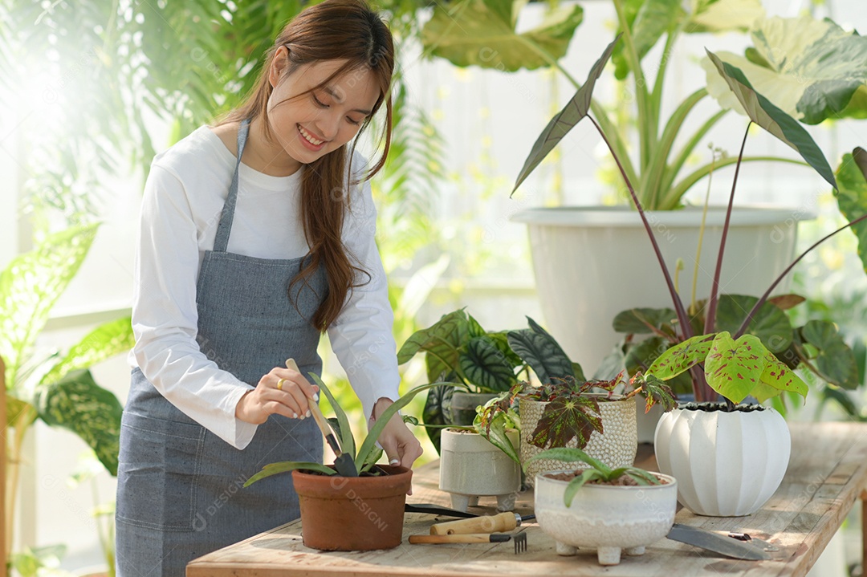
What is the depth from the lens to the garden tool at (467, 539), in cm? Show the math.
Edges: (410, 544), (527, 540)
Physical size across the line of sight ≈ 14.7 cm
Size in pixels = sqrt((527 - 410)^2 + (544 - 540)^2) = 117 px
Focal length ≈ 1940 px
Distance = focal length * physical size / size in pixels = 1940 * 14.7 / 117 = 243.7 cm
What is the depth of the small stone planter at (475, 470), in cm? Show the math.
Edges: (439, 470), (520, 470)
Physical size across the line of sight ≈ 11.0 cm
Size in pixels = 520 - 439 = 81 px
Distance = focal length * physical size / size in pixels = 1940 * 11.0 / 81 = 263.5 cm
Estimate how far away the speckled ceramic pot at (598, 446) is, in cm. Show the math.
Edges: (520, 441), (638, 441)
Physical size across the line of sight ≈ 15.6 cm
Size in pixels = 638 - 520 = 118 px
Distance = focal length * physical size / size in pixels = 1940 * 15.6 / 118 = 256.5 cm
